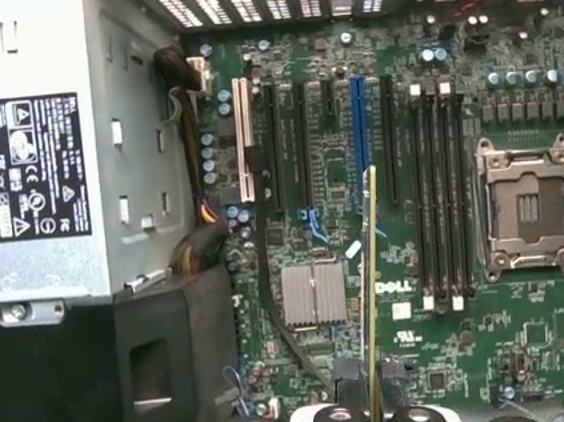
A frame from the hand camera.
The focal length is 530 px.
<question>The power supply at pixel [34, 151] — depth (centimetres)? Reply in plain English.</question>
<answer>Along the camera's viewing axis, the power supply at pixel [34, 151] is 24.7 cm out.</answer>
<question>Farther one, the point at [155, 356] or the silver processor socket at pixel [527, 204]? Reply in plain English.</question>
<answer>Checking the point at [155, 356] against the silver processor socket at pixel [527, 204], the farther from the camera turns out to be the silver processor socket at pixel [527, 204].</answer>
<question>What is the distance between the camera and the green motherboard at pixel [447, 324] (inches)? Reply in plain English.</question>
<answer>The camera is separated from the green motherboard at pixel [447, 324] by 14.5 in.</answer>
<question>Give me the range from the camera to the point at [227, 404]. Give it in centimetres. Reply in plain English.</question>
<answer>The point at [227, 404] appears at a camera distance of 30.0 cm.</answer>
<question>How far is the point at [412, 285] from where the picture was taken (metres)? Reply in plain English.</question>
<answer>From the lens, the point at [412, 285] is about 0.371 m away.</answer>
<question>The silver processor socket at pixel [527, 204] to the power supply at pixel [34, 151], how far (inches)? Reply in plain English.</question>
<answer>From the silver processor socket at pixel [527, 204] to the power supply at pixel [34, 151] it is 12.0 in.</answer>
